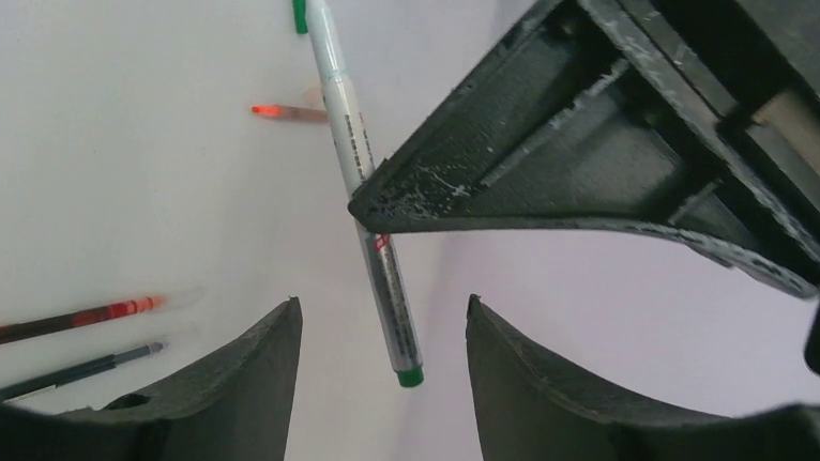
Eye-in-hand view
Q1. Please report the distance between the fingertips and the black pen at (46,382).
A1. approx 23.7 cm

Q2. How far would my fingertips travel in a straight line to get to the green cap at (409,377)?
A2. That's about 2.6 cm.

